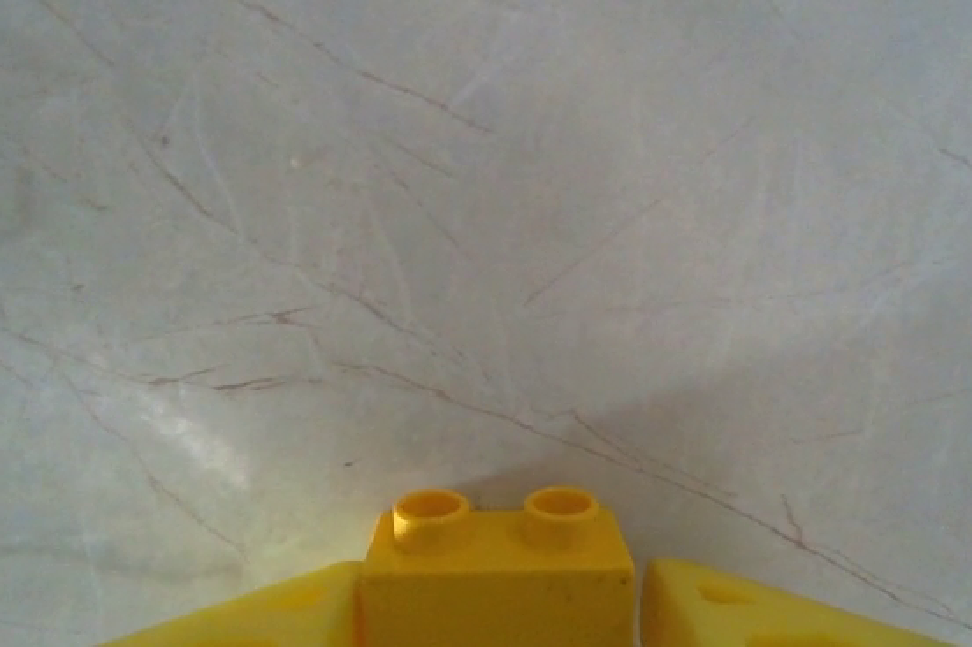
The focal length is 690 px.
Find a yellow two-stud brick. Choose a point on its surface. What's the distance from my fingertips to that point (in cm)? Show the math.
Where the fingertips would meet: pixel (509, 596), depth ≈ 9.3 cm
Yellow two-stud brick: pixel (498, 614), depth ≈ 7.8 cm
Forward = object depth - fingertip depth = 7.8 - 9.3 = -1.5 cm
Right of the fingertips ≈ -0.1 cm
Down from the fingertips ≈ -0.4 cm
Straight-line distance = √(forward² + right² + down²) = √((-1.5)² + (-0.1)² + (-0.4)²) = 1.6 cm
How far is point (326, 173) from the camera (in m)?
0.083
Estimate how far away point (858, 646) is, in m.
0.067
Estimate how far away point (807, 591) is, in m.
0.097
